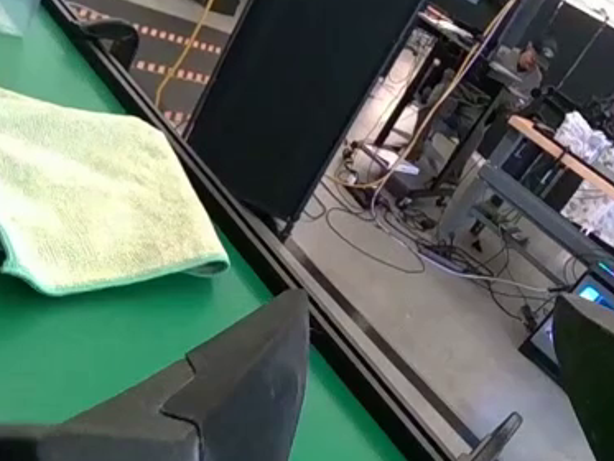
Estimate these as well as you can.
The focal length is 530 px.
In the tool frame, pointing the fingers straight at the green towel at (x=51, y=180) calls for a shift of 23.6 centimetres to the left and 4.1 centimetres down.
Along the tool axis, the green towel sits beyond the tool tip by 24.3 centimetres.
